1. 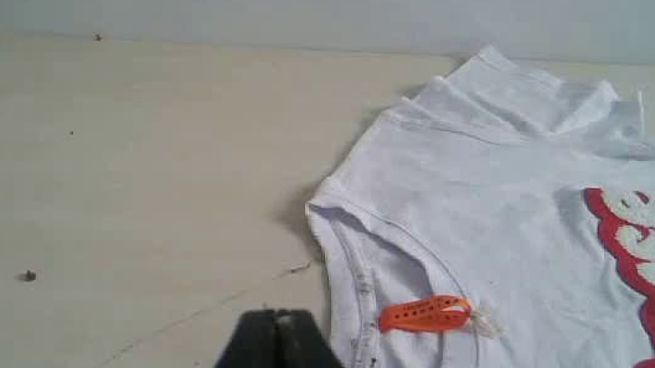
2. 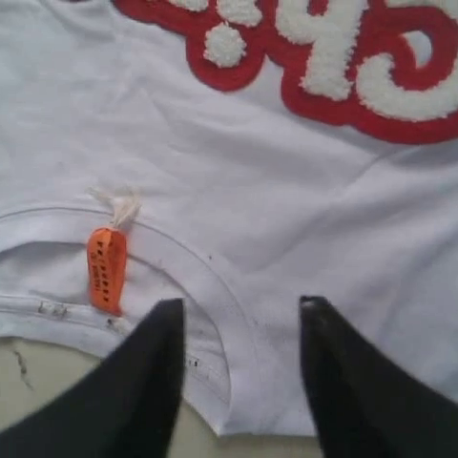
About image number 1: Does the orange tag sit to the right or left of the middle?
right
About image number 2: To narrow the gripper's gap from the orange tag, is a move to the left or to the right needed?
left
